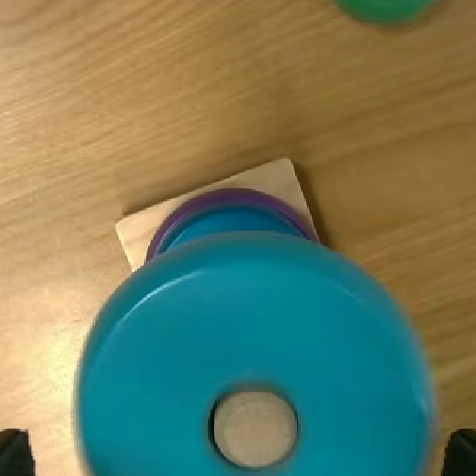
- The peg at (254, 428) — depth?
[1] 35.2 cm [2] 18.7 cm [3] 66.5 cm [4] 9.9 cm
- 4
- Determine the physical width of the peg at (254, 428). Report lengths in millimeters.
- 14 mm
